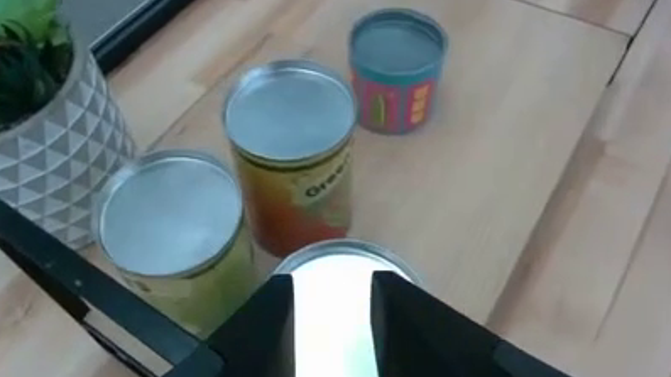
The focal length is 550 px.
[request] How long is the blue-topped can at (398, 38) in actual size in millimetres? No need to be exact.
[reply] 84 mm
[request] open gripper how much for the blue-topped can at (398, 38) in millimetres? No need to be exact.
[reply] 56 mm
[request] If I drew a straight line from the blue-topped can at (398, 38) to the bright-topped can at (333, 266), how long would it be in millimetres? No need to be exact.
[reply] 203 mm
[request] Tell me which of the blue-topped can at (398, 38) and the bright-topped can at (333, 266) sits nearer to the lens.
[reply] The bright-topped can
